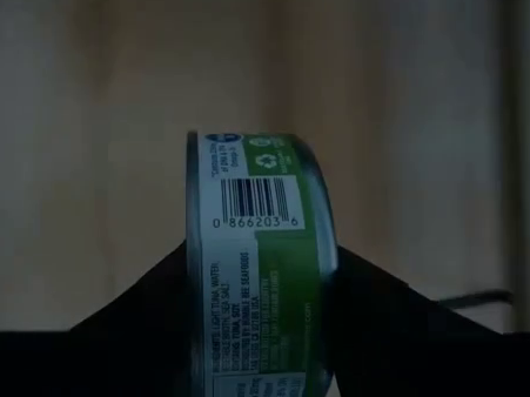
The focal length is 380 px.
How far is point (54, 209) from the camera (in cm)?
23.1
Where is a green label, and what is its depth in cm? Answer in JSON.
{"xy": [289, 291], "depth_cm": 7.7}
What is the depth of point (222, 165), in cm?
8.9
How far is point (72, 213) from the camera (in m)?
0.235
